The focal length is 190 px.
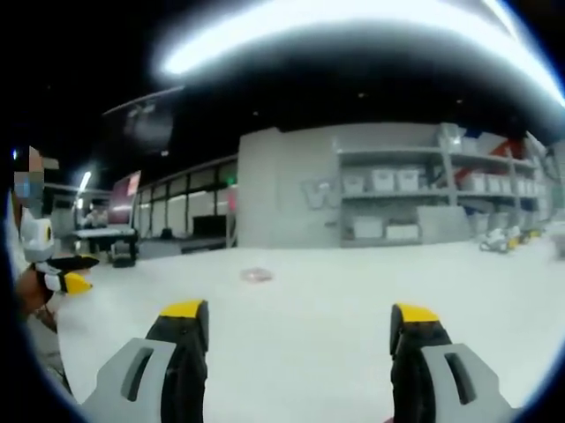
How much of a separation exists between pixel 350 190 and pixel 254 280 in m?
2.61

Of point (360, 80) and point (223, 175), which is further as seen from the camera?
point (223, 175)

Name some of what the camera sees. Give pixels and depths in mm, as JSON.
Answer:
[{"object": "small bag", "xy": [258, 274], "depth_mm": 459}]

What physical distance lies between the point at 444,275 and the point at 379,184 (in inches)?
93.21

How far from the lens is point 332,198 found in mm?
3475

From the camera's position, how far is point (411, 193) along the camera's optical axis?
7.484 feet

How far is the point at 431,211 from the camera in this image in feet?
3.86

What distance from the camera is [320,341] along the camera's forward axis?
0.18 metres

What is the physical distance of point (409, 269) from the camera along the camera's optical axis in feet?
1.54

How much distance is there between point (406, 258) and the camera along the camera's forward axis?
2.038 feet

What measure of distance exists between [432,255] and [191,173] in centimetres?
513.6

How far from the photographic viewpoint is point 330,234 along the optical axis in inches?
131.58

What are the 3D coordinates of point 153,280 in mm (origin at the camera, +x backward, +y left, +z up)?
(-376, 382, -165)

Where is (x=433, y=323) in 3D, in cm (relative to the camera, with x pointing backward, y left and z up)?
(-6.5, -7.2, -5.4)

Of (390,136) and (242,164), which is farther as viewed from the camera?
(242,164)

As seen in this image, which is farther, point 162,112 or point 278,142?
point 278,142

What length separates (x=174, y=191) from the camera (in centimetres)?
427.6

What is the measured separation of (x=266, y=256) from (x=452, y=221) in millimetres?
1435
